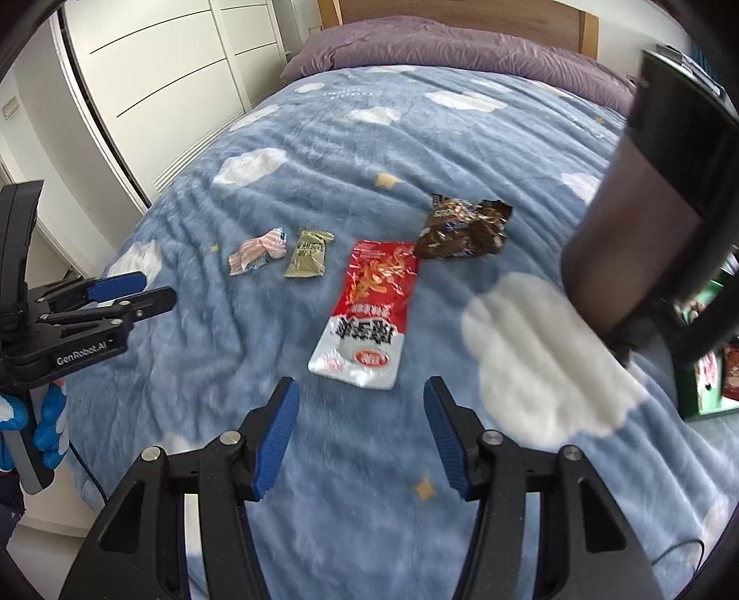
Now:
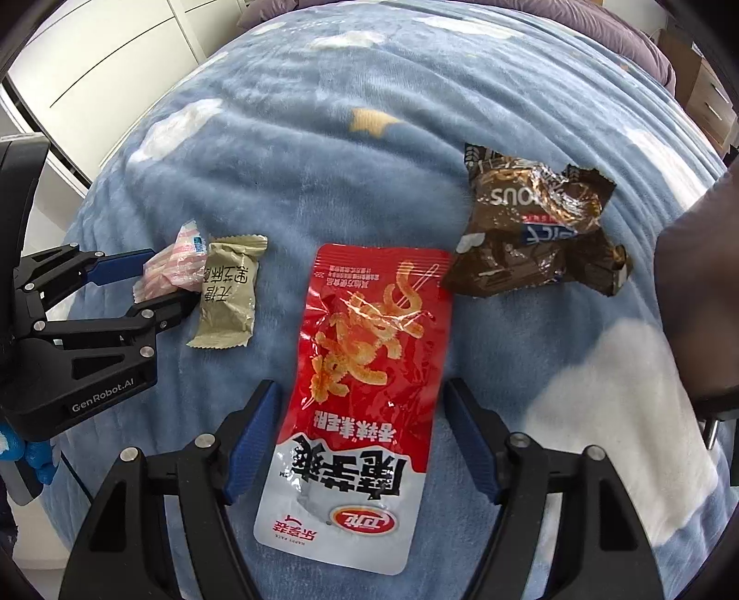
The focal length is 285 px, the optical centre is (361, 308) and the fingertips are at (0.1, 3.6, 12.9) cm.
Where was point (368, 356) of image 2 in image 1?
[378, 281]
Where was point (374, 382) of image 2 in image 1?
[380, 291]
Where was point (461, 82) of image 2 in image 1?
[444, 154]
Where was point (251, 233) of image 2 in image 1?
[321, 232]
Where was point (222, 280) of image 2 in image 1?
[309, 248]
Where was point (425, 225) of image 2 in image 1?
[408, 230]
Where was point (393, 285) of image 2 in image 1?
[391, 256]
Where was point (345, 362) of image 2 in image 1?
[367, 283]
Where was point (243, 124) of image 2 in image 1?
[309, 174]
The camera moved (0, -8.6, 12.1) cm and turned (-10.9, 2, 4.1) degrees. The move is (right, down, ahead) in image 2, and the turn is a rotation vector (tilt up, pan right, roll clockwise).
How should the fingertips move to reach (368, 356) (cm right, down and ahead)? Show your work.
Same point in image 1: (378, 281)
Lens distortion: small
With the camera's turn undone = (378, 281) rotated by (10.9, -2, -4.1) degrees = (364, 224)
Parallax in y = 224 - 356 = -132 px
Pixels from centre = 224 - 308 = -84 px
Depth = (focal length * move down - pixels from centre * move ahead) / parallax = (285 * (-8.6) - (-84) * 12.1) / (-132) = (-2451 - (-1016.4)) / (-132) = -1434.6 / (-132) = 10.9 cm
Right of the camera = (x - centre x) * depth / focal length = (368 - 361) * 10.9 / 285 = 0.3 cm
Down from the camera = (y - centre y) * depth / focal length = (356 - 308) * 10.9 / 285 = 1.8 cm
Offset = (right, down, depth) - fingertips = (0.3, 1.8, 10.9) - (0.1, 3.6, 12.9) = (0.2, -1.8, -2.0) cm
Is that point where the fingertips would close? no
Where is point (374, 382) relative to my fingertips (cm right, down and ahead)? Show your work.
Same point in image 1: (380, 291)
Lens distortion: small
With the camera's turn undone = (380, 291) rotated by (10.9, -2, -4.1) degrees = (367, 234)
Parallax in y = 234 - 382 = -148 px
Pixels from centre = 234 - 308 = -74 px
Depth = (focal length * move down - pixels from centre * move ahead) / parallax = (285 * (-8.6) - (-74) * 12.1) / (-148) = (-2451 - (-895.4)) / (-148) = -1555.6 / (-148) = 10.5 cm
Right of the camera = (x - centre x) * depth / focal length = (374 - 361) * 10.5 / 285 = 0.5 cm
Down from the camera = (y - centre y) * depth / focal length = (382 - 308) * 10.5 / 285 = 2.7 cm
Offset = (right, down, depth) - fingertips = (0.5, 2.7, 10.5) - (0.1, 3.6, 12.9) = (0.4, -0.9, -2.4) cm
Is that point where the fingertips would close? maybe
